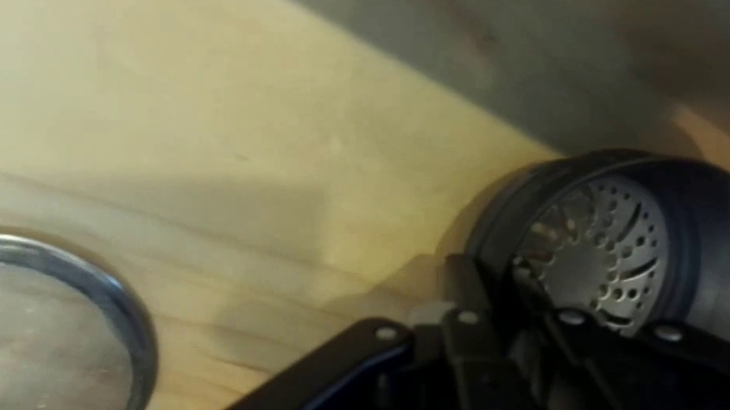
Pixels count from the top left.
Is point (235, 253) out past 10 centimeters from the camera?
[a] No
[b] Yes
[b] Yes
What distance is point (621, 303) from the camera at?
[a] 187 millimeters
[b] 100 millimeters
[a] 187 millimeters
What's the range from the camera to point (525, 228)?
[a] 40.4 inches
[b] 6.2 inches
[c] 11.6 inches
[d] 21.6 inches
[b] 6.2 inches
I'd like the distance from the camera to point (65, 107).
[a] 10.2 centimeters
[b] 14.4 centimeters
[b] 14.4 centimeters
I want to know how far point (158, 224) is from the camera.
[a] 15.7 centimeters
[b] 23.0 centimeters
[a] 15.7 centimeters
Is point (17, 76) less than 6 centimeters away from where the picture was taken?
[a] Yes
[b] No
[b] No
